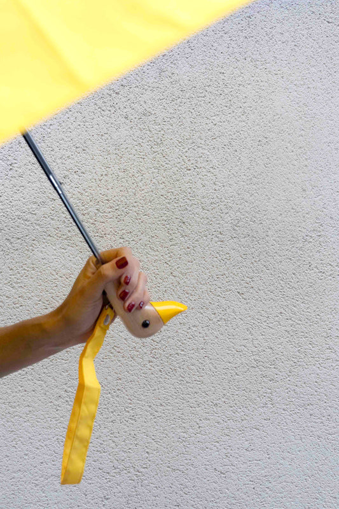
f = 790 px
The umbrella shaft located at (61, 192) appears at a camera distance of 85 centimetres.
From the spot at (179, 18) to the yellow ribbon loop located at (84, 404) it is 44 centimetres.
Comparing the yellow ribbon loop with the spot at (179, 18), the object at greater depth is the yellow ribbon loop.
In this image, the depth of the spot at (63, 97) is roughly 60 centimetres.
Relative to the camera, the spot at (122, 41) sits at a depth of 60 centimetres.
